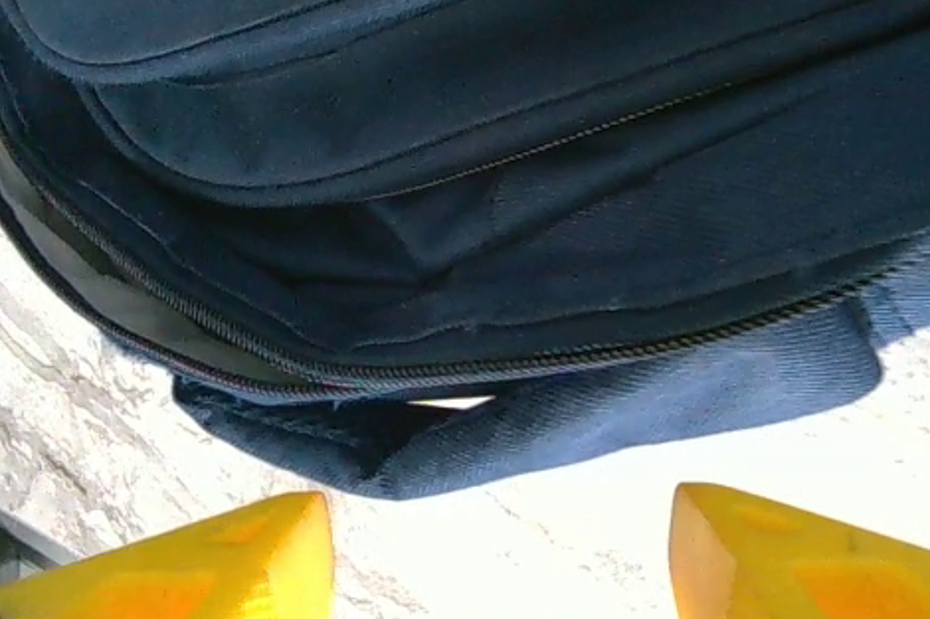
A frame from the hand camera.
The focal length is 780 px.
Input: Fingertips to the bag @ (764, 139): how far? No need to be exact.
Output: 8 cm
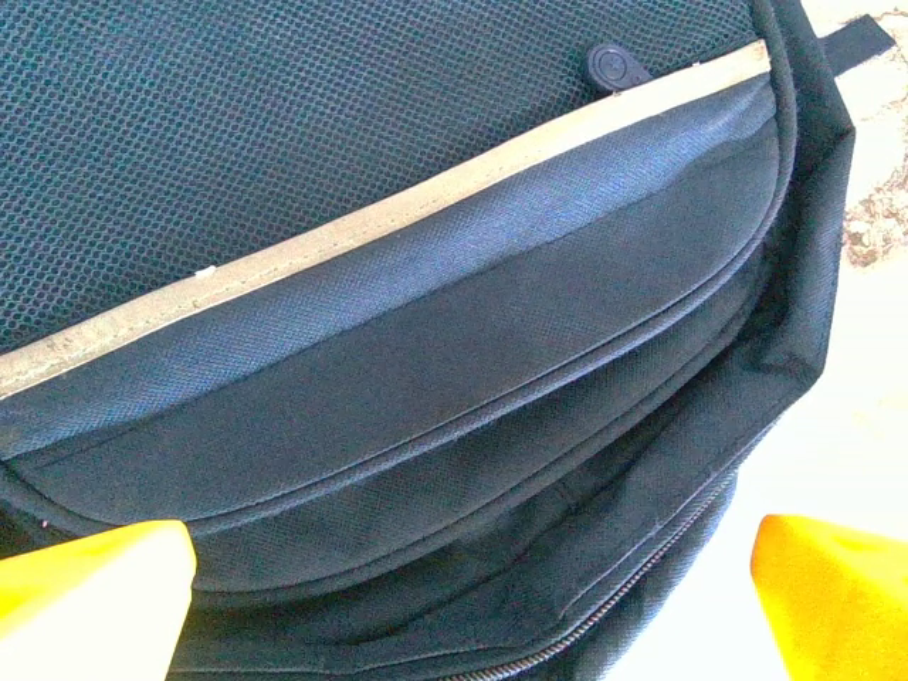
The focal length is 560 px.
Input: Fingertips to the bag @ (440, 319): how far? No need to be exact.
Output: 6 cm
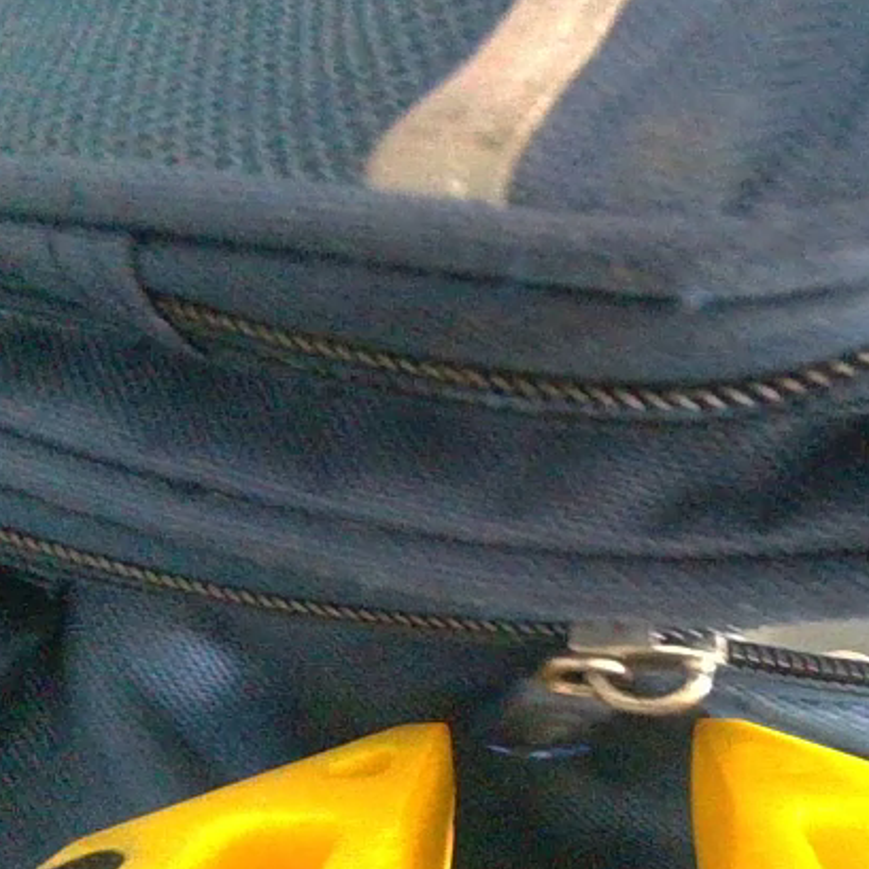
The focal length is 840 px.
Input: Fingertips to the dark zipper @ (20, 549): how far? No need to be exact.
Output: 6 cm
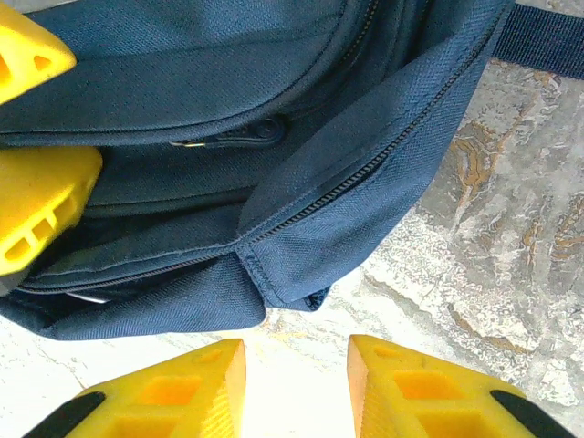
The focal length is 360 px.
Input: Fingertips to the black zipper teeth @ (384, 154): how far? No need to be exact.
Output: 7 cm
